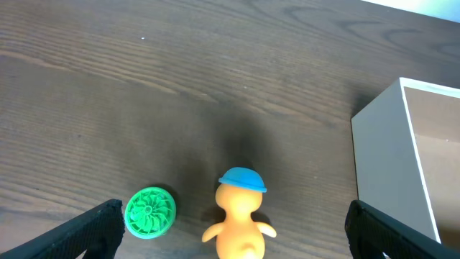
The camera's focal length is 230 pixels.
<question>pos of the duck relative to cam, x right, y down, z forward, in mm</question>
<answer>(8, 107, 219)</answer>
